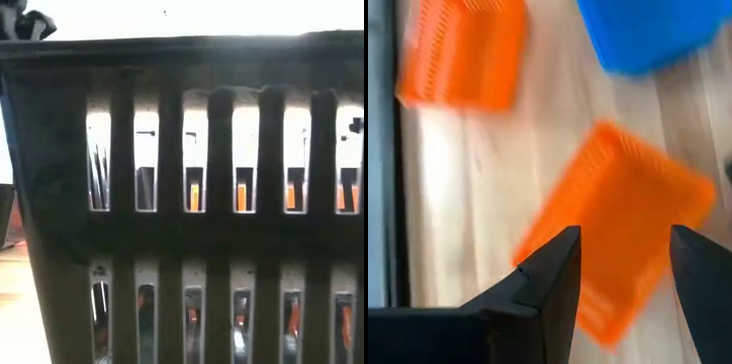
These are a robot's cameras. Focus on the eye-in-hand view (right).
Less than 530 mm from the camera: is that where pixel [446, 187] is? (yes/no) yes
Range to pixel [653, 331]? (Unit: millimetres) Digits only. 299
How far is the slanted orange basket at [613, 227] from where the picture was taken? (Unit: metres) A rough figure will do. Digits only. 0.31
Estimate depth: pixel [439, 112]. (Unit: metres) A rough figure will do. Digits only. 0.43
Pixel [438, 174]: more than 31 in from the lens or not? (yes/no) no
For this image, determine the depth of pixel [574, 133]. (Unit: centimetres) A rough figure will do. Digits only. 35
